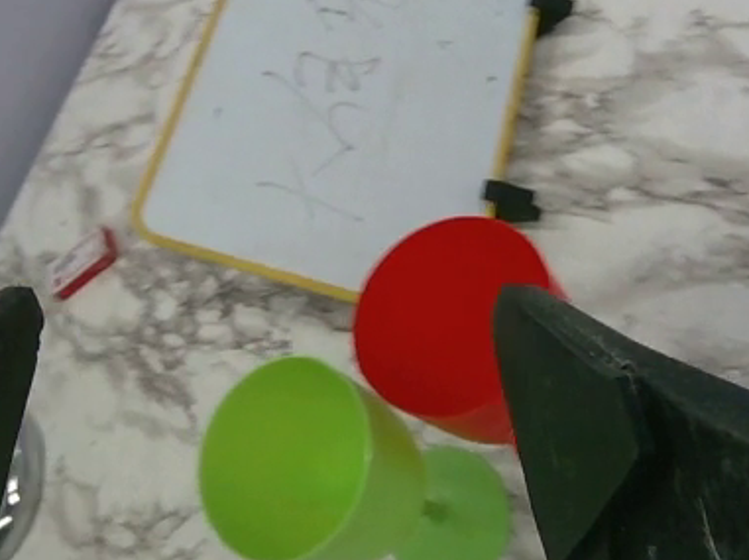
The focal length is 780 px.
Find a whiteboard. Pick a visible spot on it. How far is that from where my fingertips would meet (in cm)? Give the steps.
Where the fingertips would meet: pixel (264, 299), depth ~ 14.9 cm
Whiteboard: pixel (343, 116), depth ~ 49.6 cm
Forward = object depth - fingertip depth = 49.6 - 14.9 = 34.7 cm
Right of the fingertips ~ 3.4 cm
Down from the fingertips ~ -7.4 cm
Distance = sqrt(forward**2 + right**2 + down**2) = sqrt(34.7**2 + 3.4**2 + (-7.4)**2) = 35.6 cm
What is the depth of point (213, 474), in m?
0.330
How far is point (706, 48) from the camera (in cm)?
46.9
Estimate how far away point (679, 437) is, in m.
0.080
